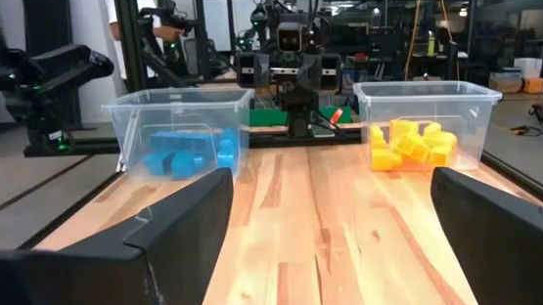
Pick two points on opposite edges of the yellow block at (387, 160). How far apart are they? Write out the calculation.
Actual span ≈ 5.6 cm
Endpoints: (372, 160), (401, 160)
Span in pixels = 401 − 372 = 29 px
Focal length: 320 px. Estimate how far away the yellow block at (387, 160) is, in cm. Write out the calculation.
Distance = focal length × actual span ÷ span in pixels = 320 × 5.6 ÷ 29 = 61.8 cm
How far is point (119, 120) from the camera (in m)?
0.545
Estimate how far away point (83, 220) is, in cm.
46.7
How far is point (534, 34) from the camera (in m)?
4.614
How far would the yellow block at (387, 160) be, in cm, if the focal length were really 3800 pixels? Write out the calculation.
Distance = focal length × actual span ÷ span in pixels = 3800 × 5.6 ÷ 29 = 733.8 cm
